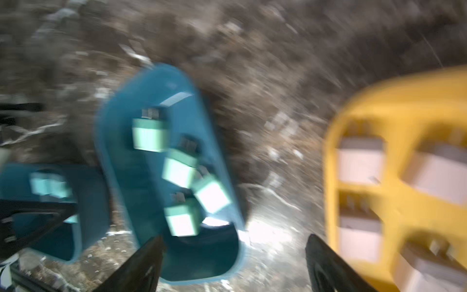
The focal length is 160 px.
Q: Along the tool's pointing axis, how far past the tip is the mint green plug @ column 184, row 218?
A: 10.9 cm.
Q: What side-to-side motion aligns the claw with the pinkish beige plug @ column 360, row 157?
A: Right 12.7 cm.
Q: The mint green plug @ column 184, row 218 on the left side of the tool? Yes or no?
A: Yes.
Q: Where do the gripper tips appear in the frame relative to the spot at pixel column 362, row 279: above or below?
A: Above.
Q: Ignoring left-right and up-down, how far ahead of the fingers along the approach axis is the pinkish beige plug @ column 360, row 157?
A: 7.9 cm.
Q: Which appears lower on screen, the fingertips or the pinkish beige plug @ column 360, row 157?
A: The fingertips.
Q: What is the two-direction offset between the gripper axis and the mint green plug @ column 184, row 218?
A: Left 7.1 cm, then down 10.5 cm.
